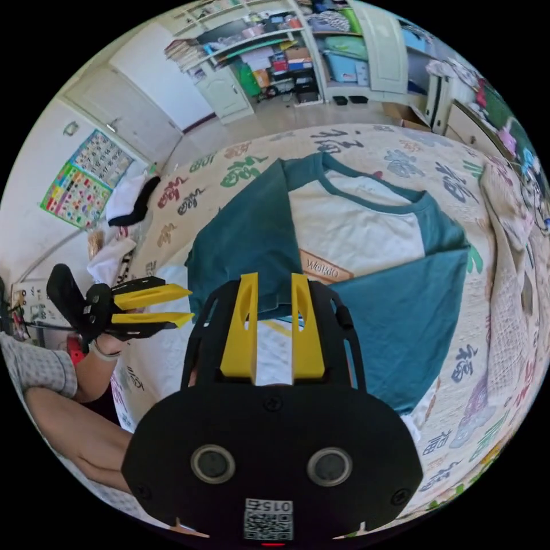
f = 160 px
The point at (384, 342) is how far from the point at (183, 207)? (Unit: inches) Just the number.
16.4
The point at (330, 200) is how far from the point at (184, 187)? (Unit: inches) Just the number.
13.4
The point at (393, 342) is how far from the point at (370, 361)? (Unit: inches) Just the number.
1.3
